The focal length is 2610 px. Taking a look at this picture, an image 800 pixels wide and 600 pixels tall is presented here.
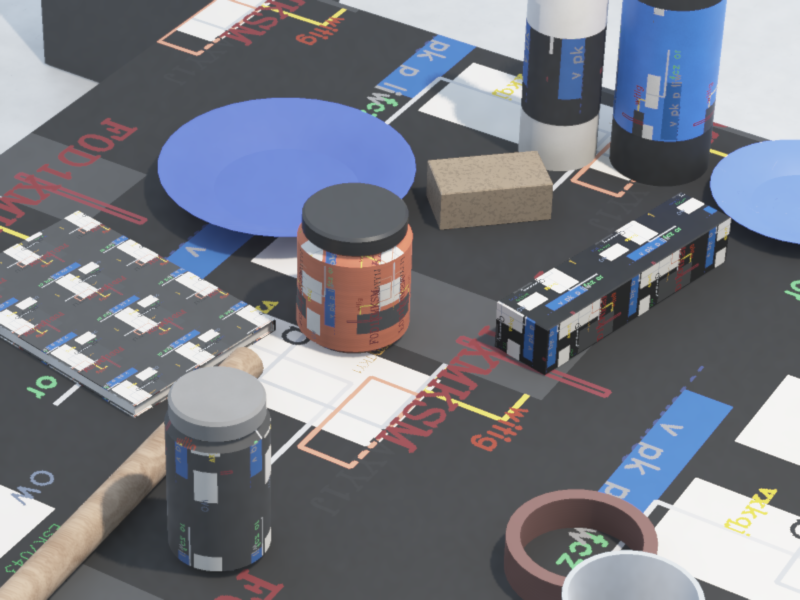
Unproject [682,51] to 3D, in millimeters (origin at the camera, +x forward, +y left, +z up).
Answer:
(1897, -205, 181)

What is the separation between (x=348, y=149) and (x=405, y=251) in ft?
0.81

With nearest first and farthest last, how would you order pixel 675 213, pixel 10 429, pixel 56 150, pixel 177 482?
pixel 177 482 < pixel 10 429 < pixel 675 213 < pixel 56 150

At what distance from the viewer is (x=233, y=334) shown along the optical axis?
178.0 cm

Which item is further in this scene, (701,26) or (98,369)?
(701,26)

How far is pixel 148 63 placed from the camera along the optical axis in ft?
6.87

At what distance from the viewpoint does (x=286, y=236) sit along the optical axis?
1.90 meters

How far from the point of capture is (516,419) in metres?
1.73

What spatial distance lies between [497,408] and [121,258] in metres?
0.30

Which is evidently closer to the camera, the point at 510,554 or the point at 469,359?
the point at 510,554

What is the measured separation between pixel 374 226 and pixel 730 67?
6.545 feet

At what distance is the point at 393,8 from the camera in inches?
148.31

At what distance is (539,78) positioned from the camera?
193.9 centimetres

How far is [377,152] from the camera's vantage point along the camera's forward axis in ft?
6.45

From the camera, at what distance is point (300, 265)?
69.40 inches

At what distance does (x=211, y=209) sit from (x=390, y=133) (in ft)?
0.52

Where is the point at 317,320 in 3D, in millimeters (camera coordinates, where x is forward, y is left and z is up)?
(1769, 56, -14)
